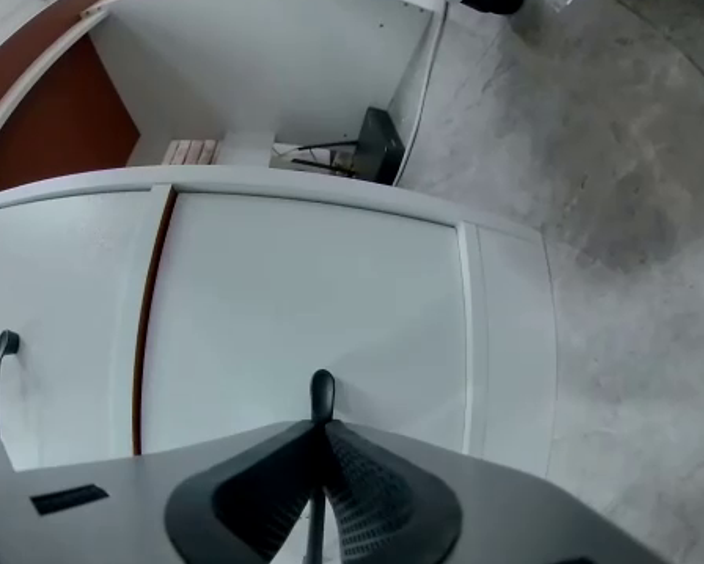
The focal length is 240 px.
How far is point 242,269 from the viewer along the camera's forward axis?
0.327 feet

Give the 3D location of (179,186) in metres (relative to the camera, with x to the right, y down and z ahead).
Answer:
(-0.083, -0.050, 0.097)

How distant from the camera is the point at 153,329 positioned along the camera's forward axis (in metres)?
0.081

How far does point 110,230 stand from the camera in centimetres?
8.2

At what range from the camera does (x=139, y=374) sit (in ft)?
0.240

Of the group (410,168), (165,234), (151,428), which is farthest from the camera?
(410,168)

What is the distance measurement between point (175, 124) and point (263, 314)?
2.576 feet

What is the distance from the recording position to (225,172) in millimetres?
104

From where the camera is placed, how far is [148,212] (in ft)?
0.293

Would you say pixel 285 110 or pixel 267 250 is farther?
pixel 285 110

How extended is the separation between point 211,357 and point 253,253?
0.050 metres

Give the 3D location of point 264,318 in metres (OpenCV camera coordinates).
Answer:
(-0.038, 0.015, 0.098)

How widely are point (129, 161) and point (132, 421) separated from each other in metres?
0.814

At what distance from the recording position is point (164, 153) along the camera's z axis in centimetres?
53.9

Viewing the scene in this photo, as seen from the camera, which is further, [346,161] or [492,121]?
[346,161]

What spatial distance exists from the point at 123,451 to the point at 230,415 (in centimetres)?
5.3

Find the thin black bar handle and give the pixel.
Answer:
[321, 388]

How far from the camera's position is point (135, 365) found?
72 millimetres
